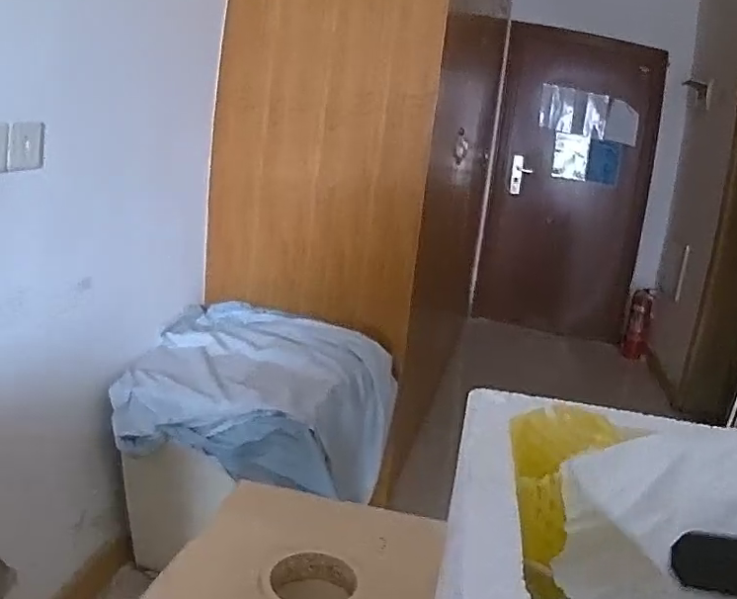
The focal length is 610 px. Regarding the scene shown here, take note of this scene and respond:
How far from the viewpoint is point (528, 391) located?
281.8 centimetres

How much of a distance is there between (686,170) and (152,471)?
11.091 feet

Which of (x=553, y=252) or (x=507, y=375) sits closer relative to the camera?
(x=507, y=375)

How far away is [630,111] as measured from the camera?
3.539 m

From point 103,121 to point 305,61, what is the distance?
570mm

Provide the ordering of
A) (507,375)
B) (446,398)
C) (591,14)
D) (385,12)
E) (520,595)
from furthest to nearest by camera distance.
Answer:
(591,14) > (507,375) > (446,398) > (385,12) > (520,595)

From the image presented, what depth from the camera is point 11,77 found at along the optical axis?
0.864 meters

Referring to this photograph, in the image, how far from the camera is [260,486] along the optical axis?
0.480 meters

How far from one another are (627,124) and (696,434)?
3827mm

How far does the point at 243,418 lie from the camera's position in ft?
3.812

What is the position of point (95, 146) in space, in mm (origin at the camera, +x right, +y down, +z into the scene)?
(-548, -334, 1131)

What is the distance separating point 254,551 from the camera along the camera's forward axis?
0.396 m

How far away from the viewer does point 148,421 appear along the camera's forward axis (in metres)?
1.204

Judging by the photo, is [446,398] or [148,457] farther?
[446,398]

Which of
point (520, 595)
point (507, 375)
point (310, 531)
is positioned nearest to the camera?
point (520, 595)

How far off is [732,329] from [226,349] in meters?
2.332

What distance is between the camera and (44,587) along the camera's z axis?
1.052 meters

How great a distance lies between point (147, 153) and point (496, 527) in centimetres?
132.4

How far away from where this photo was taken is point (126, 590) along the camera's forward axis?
4.132 feet

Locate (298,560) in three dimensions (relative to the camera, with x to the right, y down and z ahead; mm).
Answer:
(-50, 181, 396)

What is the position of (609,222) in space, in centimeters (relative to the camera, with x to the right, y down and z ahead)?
(153.1, -54.7, 372.1)

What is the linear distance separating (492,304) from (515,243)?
0.441m

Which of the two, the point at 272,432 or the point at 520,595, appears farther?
the point at 272,432
